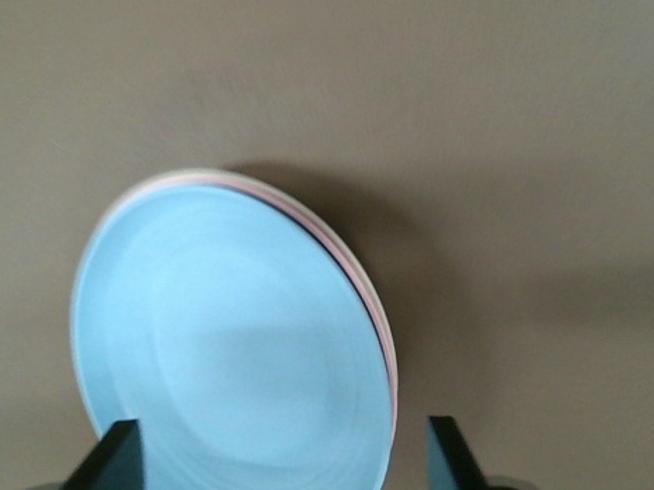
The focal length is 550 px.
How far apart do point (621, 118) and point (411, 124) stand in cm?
8.6

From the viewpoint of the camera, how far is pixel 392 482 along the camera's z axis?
29.5 cm

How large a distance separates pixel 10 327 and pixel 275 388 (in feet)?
0.71

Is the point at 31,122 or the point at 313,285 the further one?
the point at 31,122

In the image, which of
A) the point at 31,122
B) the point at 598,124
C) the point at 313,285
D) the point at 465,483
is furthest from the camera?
the point at 31,122

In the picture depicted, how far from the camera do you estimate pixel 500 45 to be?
230 millimetres

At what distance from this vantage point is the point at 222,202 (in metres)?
0.25

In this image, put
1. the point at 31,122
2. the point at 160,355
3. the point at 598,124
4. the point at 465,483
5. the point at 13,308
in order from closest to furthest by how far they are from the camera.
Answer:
the point at 465,483 → the point at 598,124 → the point at 160,355 → the point at 31,122 → the point at 13,308

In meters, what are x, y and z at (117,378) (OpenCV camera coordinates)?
(-0.116, 0.074, 0.299)

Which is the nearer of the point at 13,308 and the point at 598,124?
the point at 598,124

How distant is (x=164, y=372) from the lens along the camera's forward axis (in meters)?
0.30

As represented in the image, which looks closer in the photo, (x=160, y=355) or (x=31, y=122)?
(x=160, y=355)

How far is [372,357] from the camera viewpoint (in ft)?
0.81

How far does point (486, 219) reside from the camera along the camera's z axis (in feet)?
0.81

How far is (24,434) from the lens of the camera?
39.3 centimetres

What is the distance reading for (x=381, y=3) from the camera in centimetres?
24.3

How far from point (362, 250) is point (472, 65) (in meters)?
0.10

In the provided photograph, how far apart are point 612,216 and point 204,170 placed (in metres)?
0.19

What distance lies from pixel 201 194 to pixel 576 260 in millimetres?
170

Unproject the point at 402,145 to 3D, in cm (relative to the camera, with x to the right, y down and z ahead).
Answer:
(3.5, -4.7, 25.4)

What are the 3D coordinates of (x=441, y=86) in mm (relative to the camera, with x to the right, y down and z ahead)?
(51, -71, 242)

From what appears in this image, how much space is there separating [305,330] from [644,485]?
0.17 m

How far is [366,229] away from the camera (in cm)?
26.7
